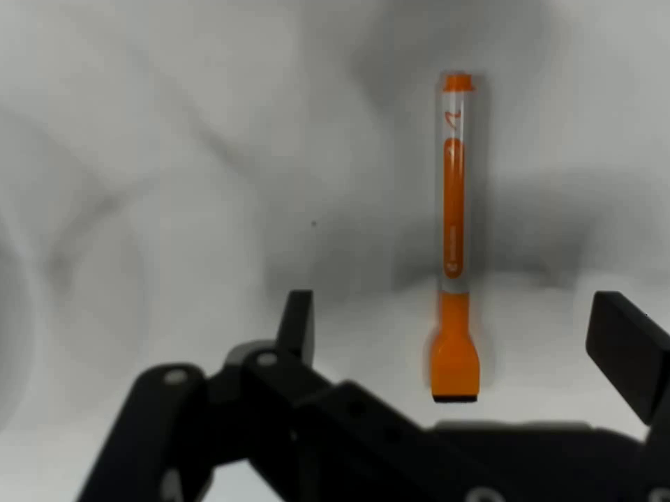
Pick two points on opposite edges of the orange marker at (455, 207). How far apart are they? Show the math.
Real size: about 12.3 cm
Edge pixels: (455, 73), (455, 401)
Apparent size = 401 - 73 = 328 px
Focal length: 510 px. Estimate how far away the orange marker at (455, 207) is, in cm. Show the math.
Depth = focal length * real size / apparent size = 510 * 12.3 / 328 = 19.1 cm
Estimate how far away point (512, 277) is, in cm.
19.5
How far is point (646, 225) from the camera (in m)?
0.185
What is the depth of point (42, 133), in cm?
18.7
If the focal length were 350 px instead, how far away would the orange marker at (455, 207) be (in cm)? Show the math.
Depth = focal length * real size / apparent size = 350 * 12.3 / 328 = 13.1 cm
